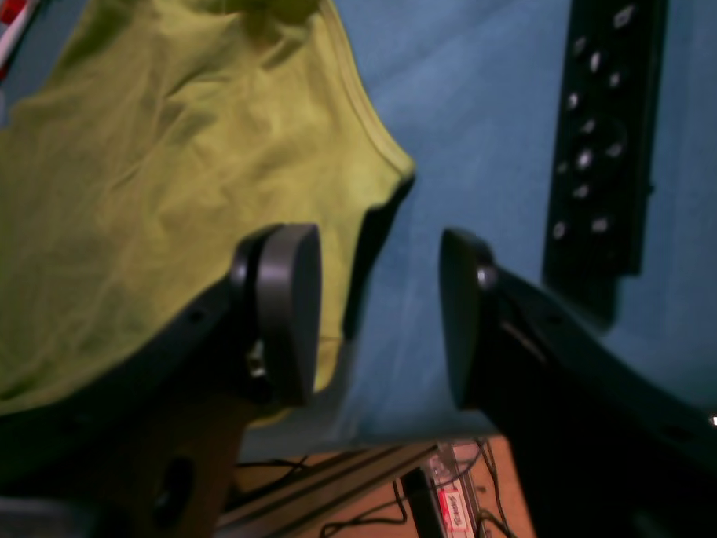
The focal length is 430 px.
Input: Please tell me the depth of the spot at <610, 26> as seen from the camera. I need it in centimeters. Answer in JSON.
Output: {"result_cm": 14.3}
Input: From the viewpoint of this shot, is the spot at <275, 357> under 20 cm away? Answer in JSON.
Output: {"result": true}
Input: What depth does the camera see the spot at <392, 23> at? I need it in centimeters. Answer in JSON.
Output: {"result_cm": 22.0}
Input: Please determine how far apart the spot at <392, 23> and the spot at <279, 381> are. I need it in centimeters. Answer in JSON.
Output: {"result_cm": 20.0}
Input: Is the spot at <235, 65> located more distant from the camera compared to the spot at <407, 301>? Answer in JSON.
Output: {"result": true}
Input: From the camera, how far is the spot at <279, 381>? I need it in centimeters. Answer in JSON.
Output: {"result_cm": 9.3}
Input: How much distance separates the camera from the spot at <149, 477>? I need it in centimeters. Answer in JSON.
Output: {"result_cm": 6.3}
